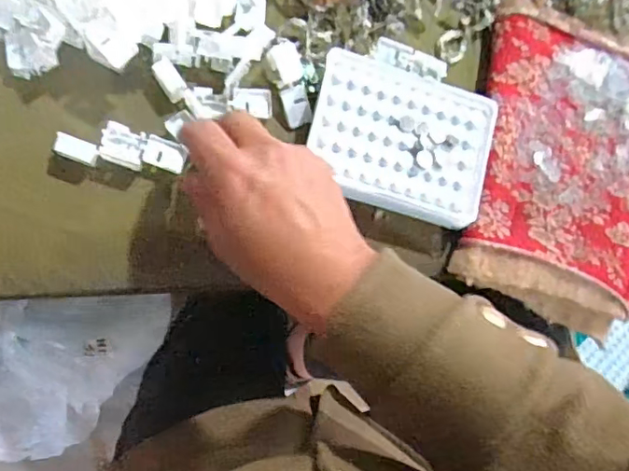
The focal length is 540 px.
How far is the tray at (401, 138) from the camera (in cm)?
38.5
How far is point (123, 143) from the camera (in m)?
0.36
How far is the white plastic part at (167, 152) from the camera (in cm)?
36.8
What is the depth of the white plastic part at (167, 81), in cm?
37.1
